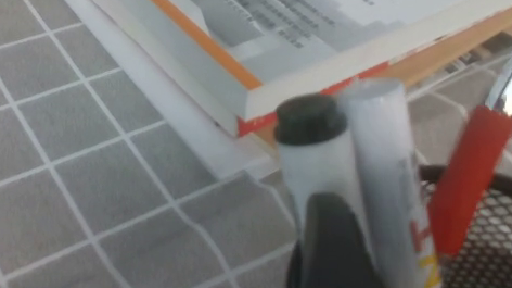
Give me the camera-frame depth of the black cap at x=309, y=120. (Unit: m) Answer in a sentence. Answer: From the viewpoint of this photo, the black cap at x=309, y=120 is 0.132 metres away.
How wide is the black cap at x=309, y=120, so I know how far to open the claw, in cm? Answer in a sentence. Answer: The true width of the black cap at x=309, y=120 is 1.3 centimetres.
